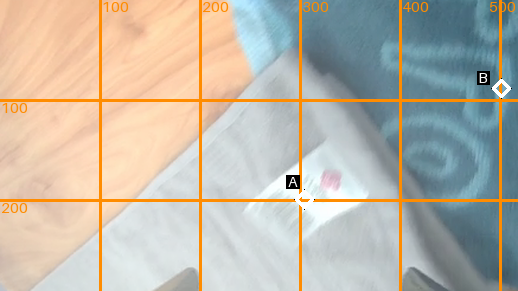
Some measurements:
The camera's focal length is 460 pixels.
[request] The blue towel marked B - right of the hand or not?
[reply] Yep.
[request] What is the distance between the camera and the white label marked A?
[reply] 205 mm.
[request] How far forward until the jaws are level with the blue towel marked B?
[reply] 48 mm.
